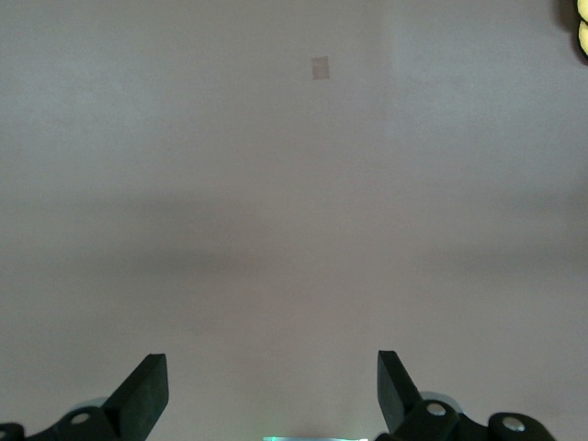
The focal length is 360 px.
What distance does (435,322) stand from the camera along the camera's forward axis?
1.932 feet

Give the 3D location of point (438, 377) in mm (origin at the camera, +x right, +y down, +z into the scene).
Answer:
(246, 265, 613)

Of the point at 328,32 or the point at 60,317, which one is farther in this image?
the point at 60,317

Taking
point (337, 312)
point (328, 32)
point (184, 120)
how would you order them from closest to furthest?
1. point (328, 32)
2. point (184, 120)
3. point (337, 312)

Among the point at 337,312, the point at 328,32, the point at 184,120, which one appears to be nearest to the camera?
the point at 328,32

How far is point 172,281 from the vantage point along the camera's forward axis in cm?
58.4

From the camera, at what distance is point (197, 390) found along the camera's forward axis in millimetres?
633

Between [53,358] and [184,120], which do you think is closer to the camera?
[184,120]

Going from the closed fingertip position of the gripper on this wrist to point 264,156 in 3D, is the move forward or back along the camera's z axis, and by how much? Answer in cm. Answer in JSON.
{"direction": "forward", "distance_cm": 36.8}

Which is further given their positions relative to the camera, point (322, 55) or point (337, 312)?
point (337, 312)

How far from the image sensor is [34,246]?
0.58 metres

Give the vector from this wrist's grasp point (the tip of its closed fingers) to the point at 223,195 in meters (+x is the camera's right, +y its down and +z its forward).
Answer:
(-0.102, -0.107, 0.384)

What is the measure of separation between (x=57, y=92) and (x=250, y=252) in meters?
0.37

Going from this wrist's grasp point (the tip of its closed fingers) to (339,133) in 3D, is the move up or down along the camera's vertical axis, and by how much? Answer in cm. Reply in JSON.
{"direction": "up", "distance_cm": 19.5}

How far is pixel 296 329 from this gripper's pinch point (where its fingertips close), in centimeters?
44.9

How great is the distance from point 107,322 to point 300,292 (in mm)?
336

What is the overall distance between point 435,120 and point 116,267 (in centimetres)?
54.8

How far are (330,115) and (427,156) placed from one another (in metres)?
0.16

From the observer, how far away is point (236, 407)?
2.096 feet

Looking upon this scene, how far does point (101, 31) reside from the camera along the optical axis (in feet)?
1.64

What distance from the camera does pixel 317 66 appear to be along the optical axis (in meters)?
0.50

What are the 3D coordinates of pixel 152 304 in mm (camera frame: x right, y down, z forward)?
(-243, 134, 595)

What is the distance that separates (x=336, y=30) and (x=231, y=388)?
602mm

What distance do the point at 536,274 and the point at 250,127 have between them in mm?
505

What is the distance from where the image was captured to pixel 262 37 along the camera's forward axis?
49.5cm

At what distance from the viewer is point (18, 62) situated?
511 mm

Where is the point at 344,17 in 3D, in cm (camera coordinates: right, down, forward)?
(6.6, -28.5, 48.7)
